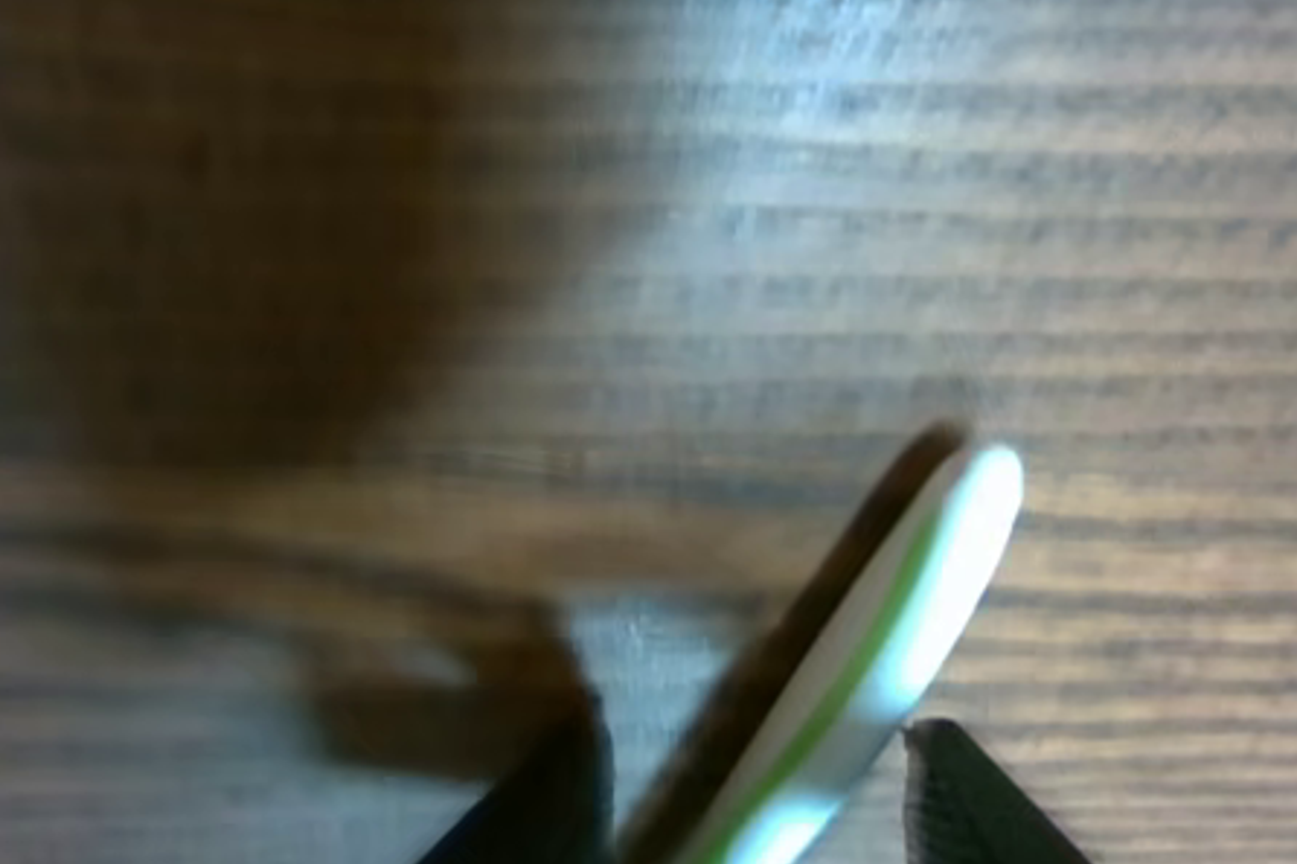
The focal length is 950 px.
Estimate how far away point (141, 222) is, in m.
0.07
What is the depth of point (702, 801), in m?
0.10
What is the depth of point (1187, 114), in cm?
8.9
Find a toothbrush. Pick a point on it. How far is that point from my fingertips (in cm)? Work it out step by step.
Where the fingertips would meet: pixel (751, 753), depth: about 9.5 cm
Toothbrush: pixel (862, 679), depth: about 9.3 cm
Forward = object depth - fingertip depth = 9.3 - 9.5 = -0.2 cm
Right of the fingertips: about 1.1 cm
Down from the fingertips: about -0.8 cm
Total distance = sqrt(forward^2 + right^2 + down^2) = sqrt((-0.2)^2 + 1.1^2 + (-0.8)^2) = 1.4 cm
